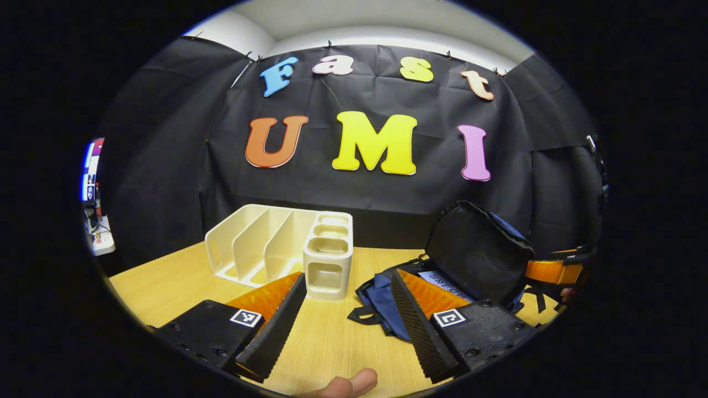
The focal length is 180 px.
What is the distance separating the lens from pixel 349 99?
0.69 m

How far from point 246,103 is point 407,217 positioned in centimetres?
104.8

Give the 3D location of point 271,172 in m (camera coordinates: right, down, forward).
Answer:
(-0.343, -0.151, 0.694)

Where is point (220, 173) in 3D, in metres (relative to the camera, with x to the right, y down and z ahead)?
(-0.645, -0.165, 0.692)

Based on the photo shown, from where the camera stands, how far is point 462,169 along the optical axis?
632 millimetres

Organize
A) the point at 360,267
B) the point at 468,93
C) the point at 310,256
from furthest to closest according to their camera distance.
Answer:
1. the point at 468,93
2. the point at 360,267
3. the point at 310,256

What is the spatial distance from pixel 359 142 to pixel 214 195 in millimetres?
768

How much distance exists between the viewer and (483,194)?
0.64 m

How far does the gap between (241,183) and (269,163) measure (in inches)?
6.78

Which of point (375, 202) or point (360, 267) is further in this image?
point (375, 202)

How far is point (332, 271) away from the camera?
0.32 meters

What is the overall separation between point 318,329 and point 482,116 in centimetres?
110.1

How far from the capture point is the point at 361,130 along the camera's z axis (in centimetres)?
68.3

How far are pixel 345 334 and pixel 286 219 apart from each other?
34.7 cm

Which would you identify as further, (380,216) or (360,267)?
(380,216)

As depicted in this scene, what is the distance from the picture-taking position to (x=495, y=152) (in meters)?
0.61

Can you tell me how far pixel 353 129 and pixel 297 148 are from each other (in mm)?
253

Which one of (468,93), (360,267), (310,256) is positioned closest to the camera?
(310,256)

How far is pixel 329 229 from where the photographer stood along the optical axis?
0.44 metres

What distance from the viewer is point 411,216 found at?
68.0 centimetres

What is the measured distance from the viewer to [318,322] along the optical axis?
0.24m

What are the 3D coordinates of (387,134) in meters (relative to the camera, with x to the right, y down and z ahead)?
(0.151, -0.327, 0.676)

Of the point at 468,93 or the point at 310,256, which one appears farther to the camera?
the point at 468,93
